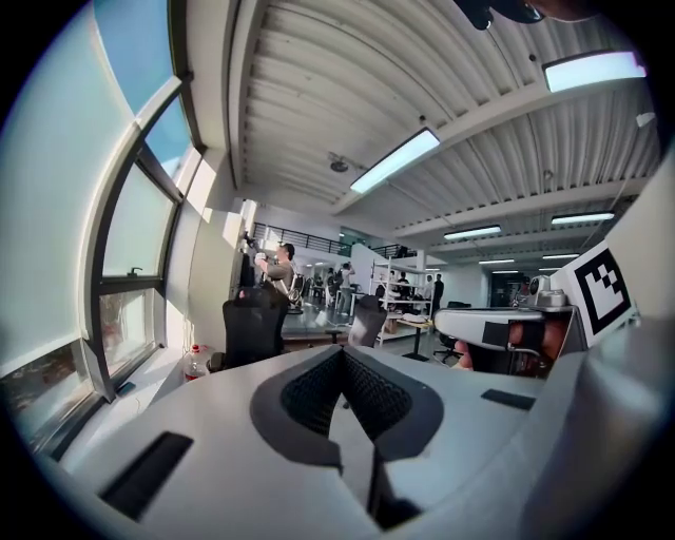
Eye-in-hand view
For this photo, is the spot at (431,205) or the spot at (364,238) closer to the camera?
spot at (431,205)
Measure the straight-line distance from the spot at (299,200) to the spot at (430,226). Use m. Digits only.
2.80
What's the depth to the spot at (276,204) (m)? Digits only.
2.69
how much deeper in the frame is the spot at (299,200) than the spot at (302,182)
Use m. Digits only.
0.42
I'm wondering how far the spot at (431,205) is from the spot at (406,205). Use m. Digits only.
0.47
